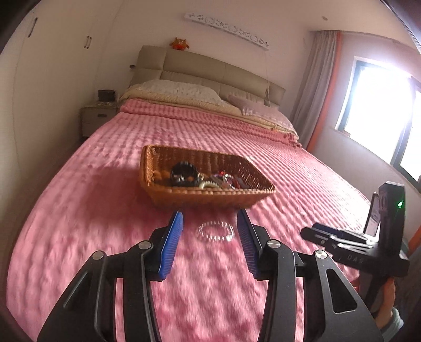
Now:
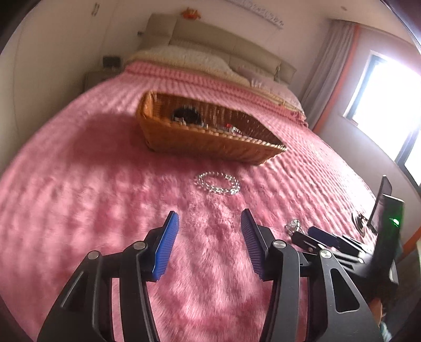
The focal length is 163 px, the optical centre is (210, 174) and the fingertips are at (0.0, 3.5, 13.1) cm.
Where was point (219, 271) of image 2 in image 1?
[220, 303]
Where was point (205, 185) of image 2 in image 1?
[204, 236]
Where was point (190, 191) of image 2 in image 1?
[193, 243]
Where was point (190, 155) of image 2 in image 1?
[190, 208]
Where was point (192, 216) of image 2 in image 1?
[196, 263]
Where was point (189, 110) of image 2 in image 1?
[185, 166]
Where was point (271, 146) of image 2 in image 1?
[260, 192]
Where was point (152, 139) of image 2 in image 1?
[156, 200]
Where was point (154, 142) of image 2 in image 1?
[158, 202]
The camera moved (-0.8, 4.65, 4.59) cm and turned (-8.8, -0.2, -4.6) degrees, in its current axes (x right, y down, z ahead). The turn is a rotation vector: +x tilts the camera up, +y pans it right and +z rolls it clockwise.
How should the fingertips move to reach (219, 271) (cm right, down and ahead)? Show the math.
Match in image 1: (220, 303)
Lens distortion: too large to triangulate
Depth by eye ≈ 13.9 cm
Right of the camera ≈ 0.9 cm
Down from the camera ≈ 9.6 cm
Offset = (right, down, depth) - fingertips = (0.9, 9.6, 13.9) - (0.0, 3.5, 13.1) = (0.9, 6.1, 0.8) cm
Between the fingers? no
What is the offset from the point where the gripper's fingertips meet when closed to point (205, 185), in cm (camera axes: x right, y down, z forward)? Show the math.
Match in image 1: (204, 236)
Lens distortion: too large to triangulate
Depth by eye ≈ 22.8 cm
Right of the camera ≈ -0.8 cm
Down from the camera ≈ 1.7 cm
Offset = (right, down, depth) - fingertips = (-0.8, 1.7, 22.8) - (0.0, 3.5, 13.1) = (-0.8, -1.8, 9.7) cm
Between the fingers? no
